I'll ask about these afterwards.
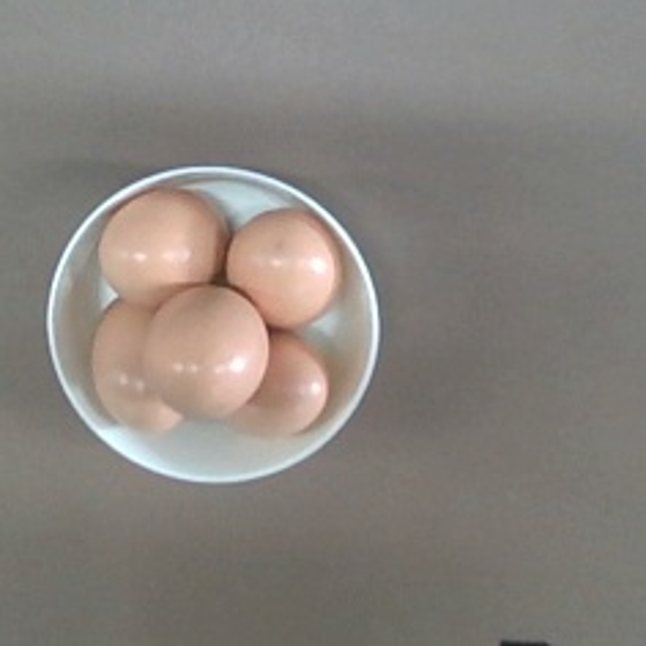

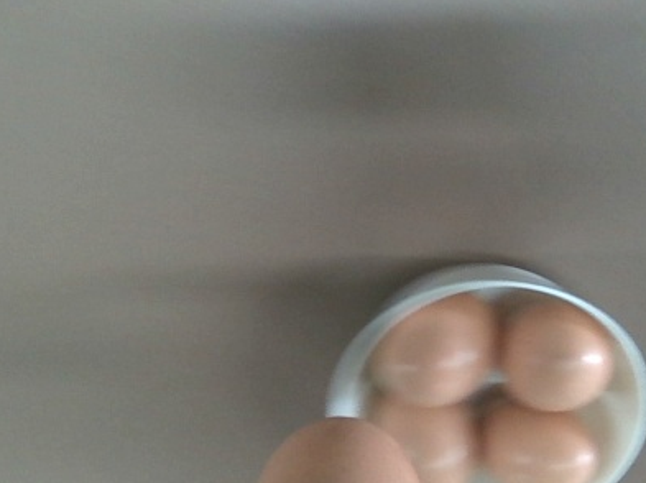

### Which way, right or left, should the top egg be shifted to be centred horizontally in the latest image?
left

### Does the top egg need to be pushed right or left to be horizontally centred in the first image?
right

